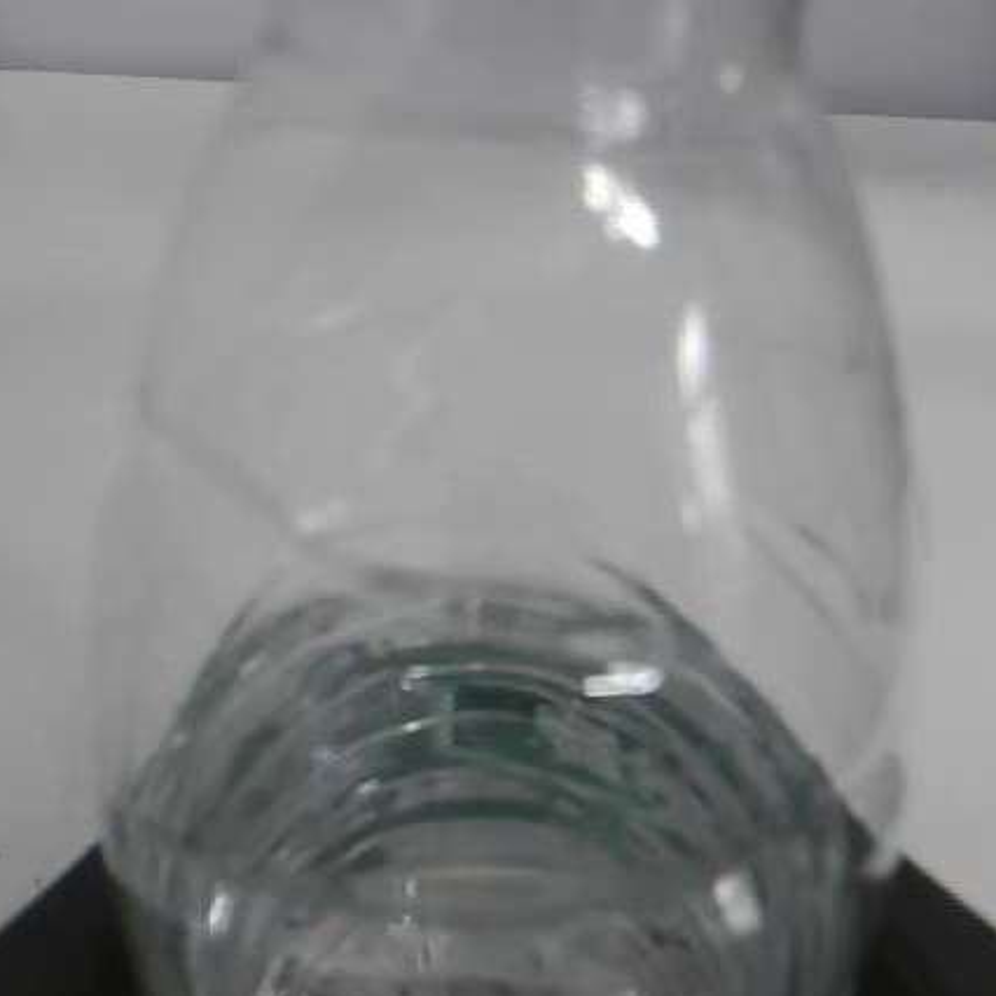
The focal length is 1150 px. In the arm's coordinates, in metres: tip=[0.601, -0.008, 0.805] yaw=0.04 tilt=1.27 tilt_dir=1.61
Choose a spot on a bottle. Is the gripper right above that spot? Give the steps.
Bottle: pixel (508, 566)
Going straight down, the gripper lands: below the picture
Offset right in the picture ≈ 0.009 m
Offset up in the picture ≈ 0.145 m
Picture right, in the arm's axes = (cos(yaw), sin(yaw)) = (cos(0.04), sin(0.04)) = (0.999, 0.040)
Picture up, in the arm's axes = (-sin(yaw), cos(yaw)) = (-0.040, 0.999)
Move = offset right · picture right + offset up · picture up = 0.009 · (0.999, 0.040) + 0.145 · (-0.040, 0.999) = (0.003, 0.145) m
Target = tip + move = (0.601, -0.008) + (0.003, 0.145) = (0.604, 0.137) m
Distance to move = √(0.003² + 0.145²) = 0.145 m
Lined up (within 0.02 m)? 0.145 ≥ 0.02, so no
